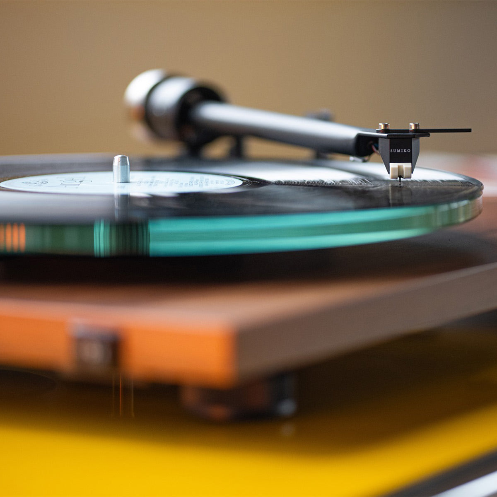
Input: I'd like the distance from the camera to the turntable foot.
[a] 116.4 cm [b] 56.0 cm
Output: b
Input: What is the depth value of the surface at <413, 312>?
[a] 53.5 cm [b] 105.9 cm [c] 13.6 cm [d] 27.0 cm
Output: a
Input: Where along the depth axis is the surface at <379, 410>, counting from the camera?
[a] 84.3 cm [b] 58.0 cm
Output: b
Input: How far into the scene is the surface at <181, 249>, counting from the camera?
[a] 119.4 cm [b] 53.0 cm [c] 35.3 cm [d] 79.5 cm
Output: b
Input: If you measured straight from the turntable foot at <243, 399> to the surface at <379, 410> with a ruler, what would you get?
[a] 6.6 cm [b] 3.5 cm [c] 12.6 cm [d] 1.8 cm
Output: a
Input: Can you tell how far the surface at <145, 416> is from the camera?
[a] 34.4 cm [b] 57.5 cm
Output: b
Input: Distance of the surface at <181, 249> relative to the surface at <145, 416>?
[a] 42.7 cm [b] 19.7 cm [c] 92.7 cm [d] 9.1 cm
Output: d
